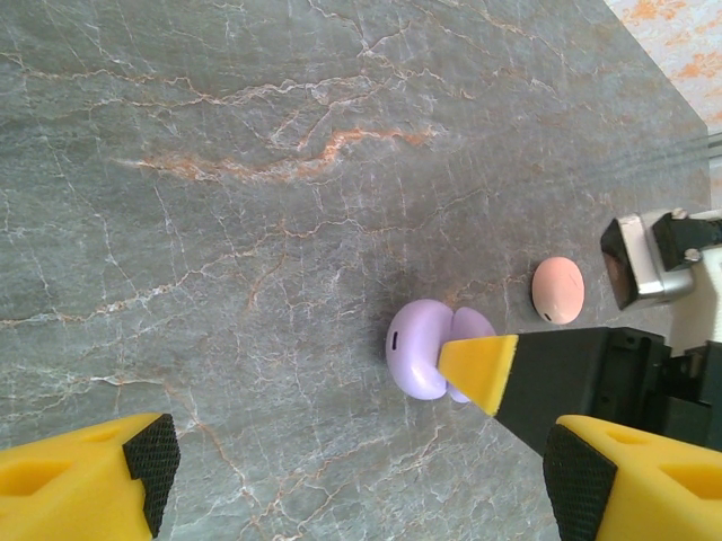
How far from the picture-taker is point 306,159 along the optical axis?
0.697 feet

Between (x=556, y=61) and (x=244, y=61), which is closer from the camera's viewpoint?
(x=244, y=61)

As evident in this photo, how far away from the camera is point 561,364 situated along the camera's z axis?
0.562ft

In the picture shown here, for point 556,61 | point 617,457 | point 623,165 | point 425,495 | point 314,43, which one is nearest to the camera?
point 617,457

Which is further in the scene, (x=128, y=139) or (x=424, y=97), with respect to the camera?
(x=424, y=97)

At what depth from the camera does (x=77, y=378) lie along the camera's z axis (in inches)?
5.87

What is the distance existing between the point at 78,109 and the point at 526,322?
289 millimetres

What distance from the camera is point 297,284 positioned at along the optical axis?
8.04 inches

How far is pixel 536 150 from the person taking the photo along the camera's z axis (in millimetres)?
345

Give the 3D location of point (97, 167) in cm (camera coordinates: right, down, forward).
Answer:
(-9.2, -3.7, 15.8)

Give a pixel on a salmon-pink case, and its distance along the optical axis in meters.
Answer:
(558, 287), 0.313 meters

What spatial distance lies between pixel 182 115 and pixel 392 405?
6.69 inches

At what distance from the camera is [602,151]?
421 mm

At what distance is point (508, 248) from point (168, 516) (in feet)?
0.831

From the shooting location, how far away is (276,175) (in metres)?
0.202

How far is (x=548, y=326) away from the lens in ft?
1.103

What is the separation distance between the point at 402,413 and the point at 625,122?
41.5 cm

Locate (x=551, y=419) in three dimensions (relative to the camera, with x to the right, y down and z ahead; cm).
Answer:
(7.4, 5.6, 16.7)
